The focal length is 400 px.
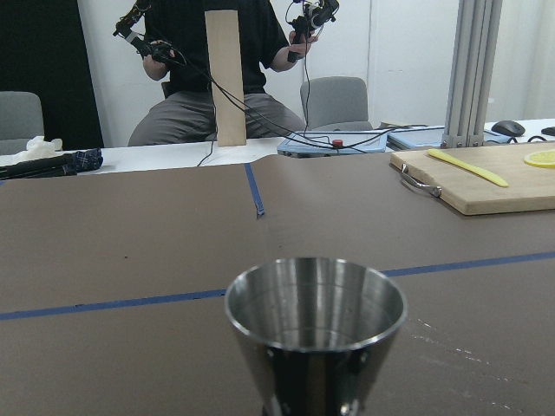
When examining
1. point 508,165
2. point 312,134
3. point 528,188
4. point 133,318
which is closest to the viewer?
point 133,318

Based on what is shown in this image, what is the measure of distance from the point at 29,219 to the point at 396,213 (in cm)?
45.5

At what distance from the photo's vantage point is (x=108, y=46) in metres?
2.275

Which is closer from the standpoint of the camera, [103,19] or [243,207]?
[243,207]

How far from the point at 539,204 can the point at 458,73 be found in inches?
12.03

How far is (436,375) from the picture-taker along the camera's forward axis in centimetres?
24.7

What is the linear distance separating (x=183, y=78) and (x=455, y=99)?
47.80 inches

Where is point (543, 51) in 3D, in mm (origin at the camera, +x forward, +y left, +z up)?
(2354, -1559, 934)

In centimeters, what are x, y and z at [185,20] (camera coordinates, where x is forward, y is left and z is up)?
(154.7, 35.6, 73.0)

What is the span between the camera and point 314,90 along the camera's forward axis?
6.898 feet

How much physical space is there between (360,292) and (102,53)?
2.493m

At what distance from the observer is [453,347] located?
27.0 centimetres

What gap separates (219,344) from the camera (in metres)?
0.280

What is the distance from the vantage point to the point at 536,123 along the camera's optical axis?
57.04 inches

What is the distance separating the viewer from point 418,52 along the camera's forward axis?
8.541 ft

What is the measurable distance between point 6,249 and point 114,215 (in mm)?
120

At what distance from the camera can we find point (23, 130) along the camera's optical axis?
2134 millimetres

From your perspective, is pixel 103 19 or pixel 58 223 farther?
pixel 103 19

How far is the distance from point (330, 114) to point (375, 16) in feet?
2.576

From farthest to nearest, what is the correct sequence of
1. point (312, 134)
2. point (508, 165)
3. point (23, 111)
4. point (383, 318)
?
point (23, 111) > point (312, 134) > point (508, 165) > point (383, 318)

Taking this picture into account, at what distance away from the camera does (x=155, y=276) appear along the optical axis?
369 millimetres

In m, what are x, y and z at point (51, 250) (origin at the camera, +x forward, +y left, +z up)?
(0.426, 0.239, -0.043)

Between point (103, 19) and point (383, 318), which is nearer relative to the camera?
point (383, 318)
